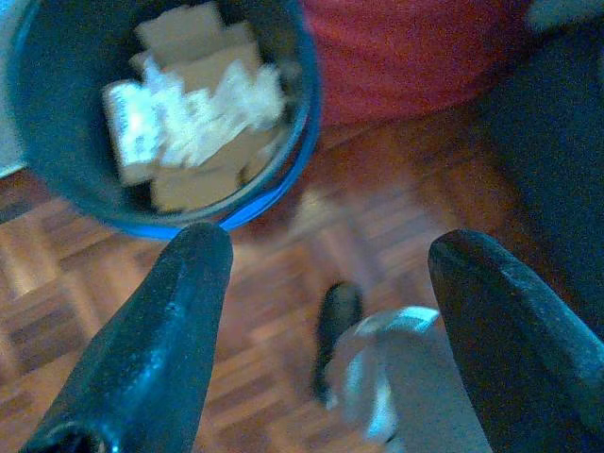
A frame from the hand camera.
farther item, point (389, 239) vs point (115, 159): point (389, 239)
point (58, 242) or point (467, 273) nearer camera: point (467, 273)
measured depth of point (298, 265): 63.6 cm
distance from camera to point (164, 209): 43.9 cm
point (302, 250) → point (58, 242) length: 41.3 cm
